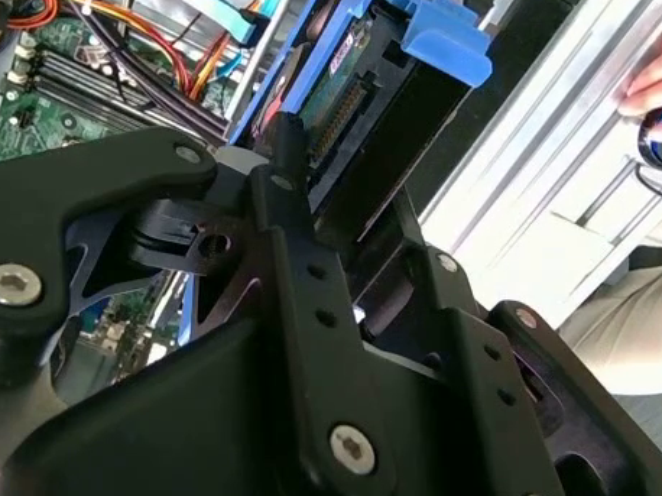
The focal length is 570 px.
Which is the more distant of the spot at (525, 443) and the disk near (363, 84)? Format: JSON

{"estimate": "disk near (363, 84)"}

Is the spot at (496, 398) set back farther from the camera than the spot at (544, 415)? Format: JSON

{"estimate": false}

Find the distance between the spot at (64, 57) and the camera. Give it in cm. Format: JSON

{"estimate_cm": 37.6}

At what distance from the camera does the spot at (148, 165) appear in cm? Format: JSON

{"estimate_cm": 9.9}

